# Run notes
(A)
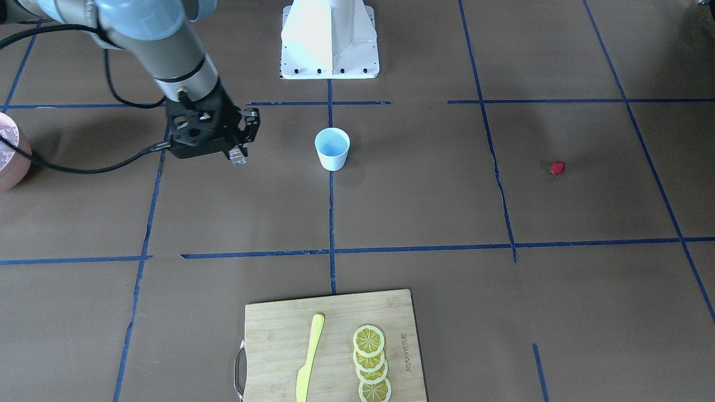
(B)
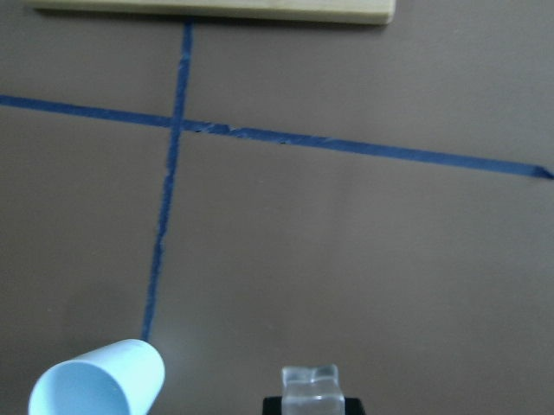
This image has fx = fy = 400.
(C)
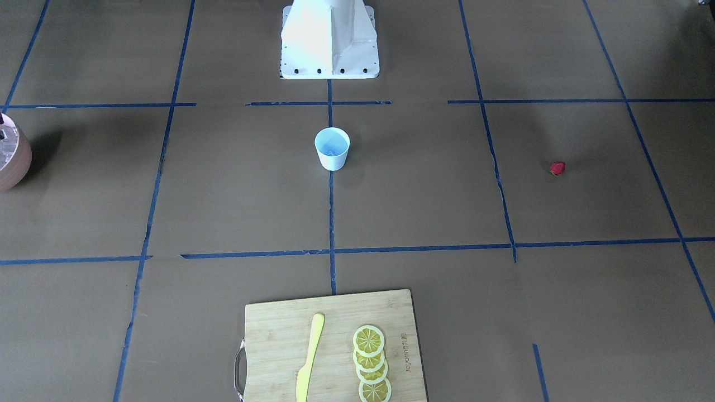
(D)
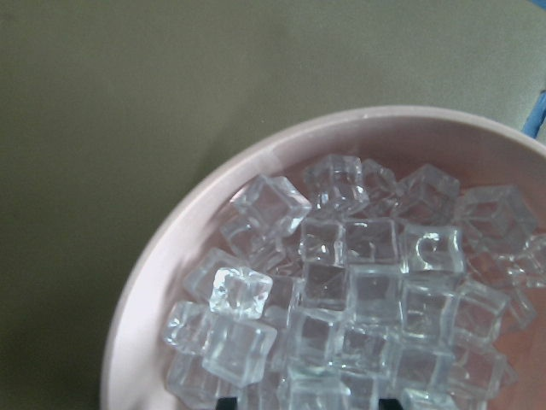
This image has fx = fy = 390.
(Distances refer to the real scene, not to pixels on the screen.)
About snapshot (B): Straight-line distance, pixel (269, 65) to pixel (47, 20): 8.5 in.
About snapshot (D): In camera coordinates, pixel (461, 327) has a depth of 7.0 in.
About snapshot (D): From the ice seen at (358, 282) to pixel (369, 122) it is 2.9 in.
